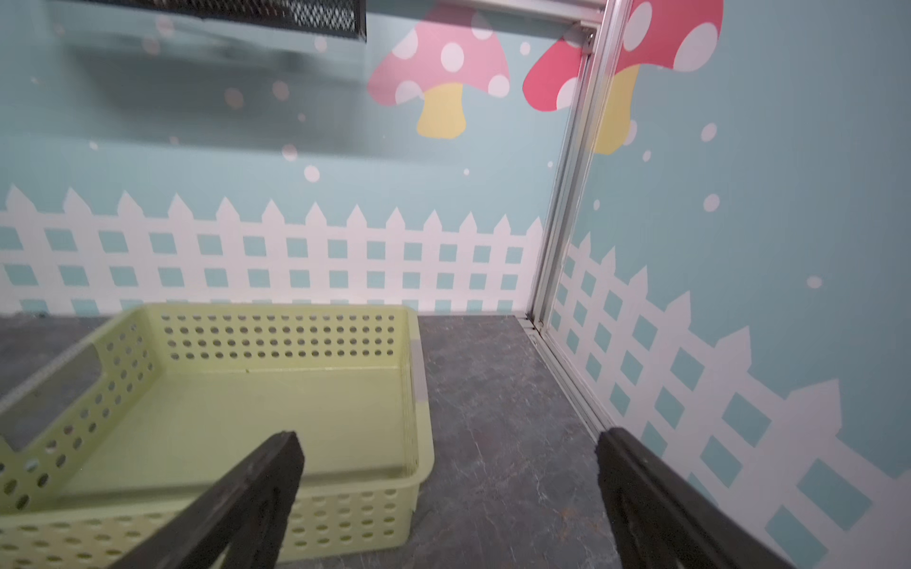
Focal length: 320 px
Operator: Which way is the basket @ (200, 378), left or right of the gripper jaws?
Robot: Left.
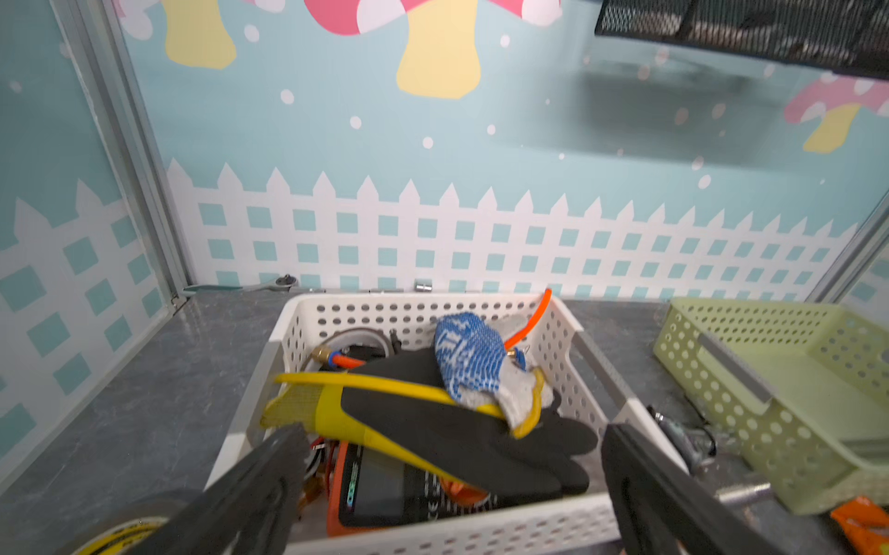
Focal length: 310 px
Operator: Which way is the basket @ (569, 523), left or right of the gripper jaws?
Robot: Right.
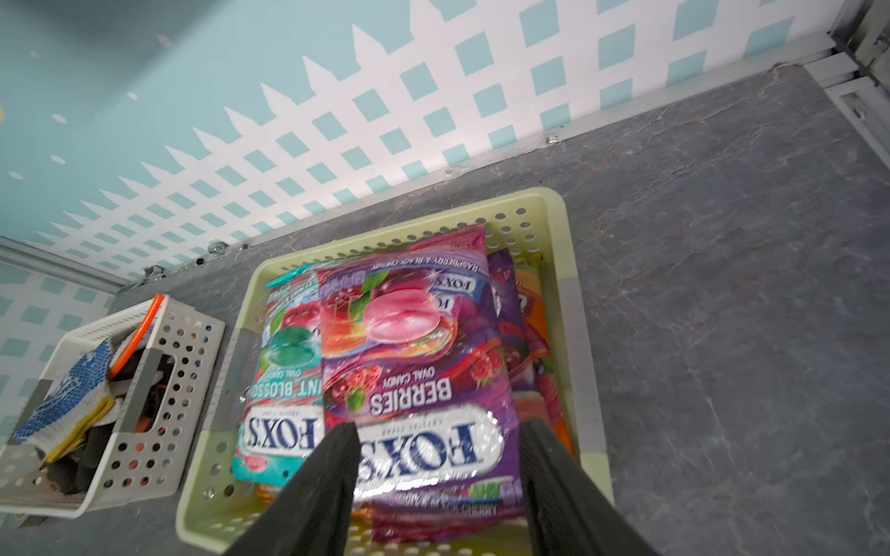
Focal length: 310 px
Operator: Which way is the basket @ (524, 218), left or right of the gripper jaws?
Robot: Right.
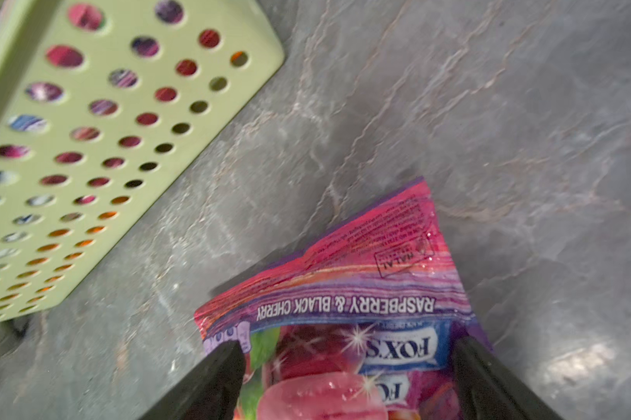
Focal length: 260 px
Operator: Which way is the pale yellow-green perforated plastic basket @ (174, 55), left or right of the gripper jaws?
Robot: Left.
